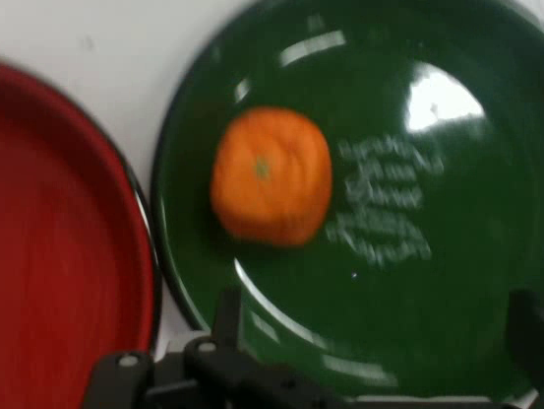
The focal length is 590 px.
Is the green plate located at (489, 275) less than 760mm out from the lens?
Yep

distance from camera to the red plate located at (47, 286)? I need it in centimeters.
31cm

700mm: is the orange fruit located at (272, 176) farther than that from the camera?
Nope

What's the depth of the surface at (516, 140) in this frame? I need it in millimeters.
312mm

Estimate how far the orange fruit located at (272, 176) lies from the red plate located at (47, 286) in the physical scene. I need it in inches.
5in

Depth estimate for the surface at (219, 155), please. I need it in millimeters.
275mm

